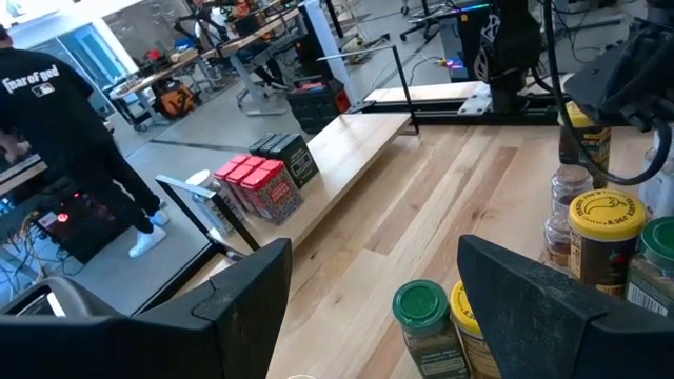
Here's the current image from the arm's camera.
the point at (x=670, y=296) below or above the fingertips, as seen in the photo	below
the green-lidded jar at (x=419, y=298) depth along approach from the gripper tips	13.2 cm
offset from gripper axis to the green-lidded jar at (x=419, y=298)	right 5.4 cm, down 11.9 cm
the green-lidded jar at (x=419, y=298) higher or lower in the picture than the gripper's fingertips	lower
